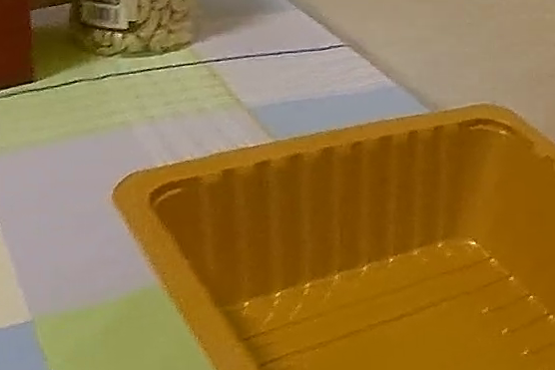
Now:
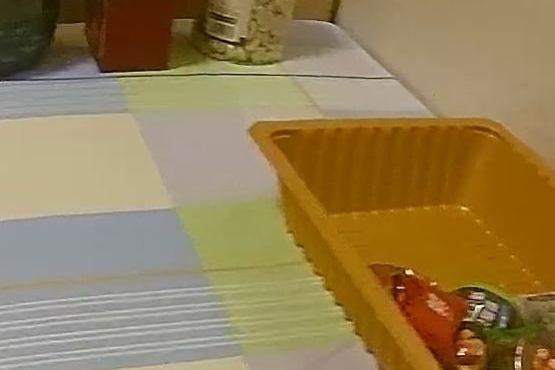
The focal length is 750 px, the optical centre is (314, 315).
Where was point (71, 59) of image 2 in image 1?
out of view
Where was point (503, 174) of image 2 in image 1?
[526, 190]
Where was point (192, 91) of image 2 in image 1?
[66, 109]
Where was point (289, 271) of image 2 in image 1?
out of view
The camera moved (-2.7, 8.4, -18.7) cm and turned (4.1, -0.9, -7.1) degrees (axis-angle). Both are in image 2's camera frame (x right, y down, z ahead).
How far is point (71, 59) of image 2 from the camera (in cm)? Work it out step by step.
Same point in image 1: out of view, so can't triangulate
Depth ≈ 66.0 cm
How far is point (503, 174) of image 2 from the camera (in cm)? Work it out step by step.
Same point in image 1: (526, 190)
Lens distortion: too large to triangulate
Depth ≈ 54.9 cm
